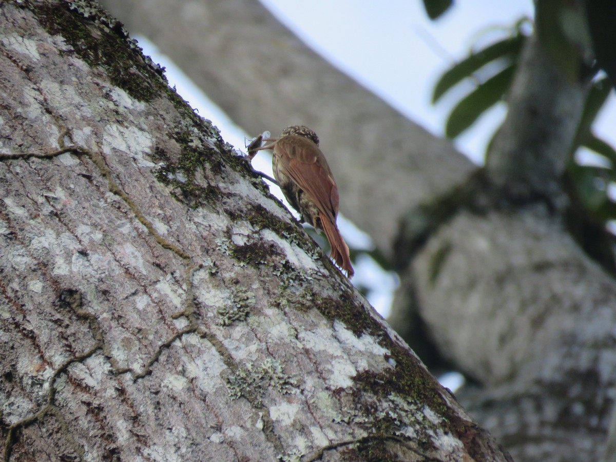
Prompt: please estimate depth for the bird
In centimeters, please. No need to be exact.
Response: 96 cm

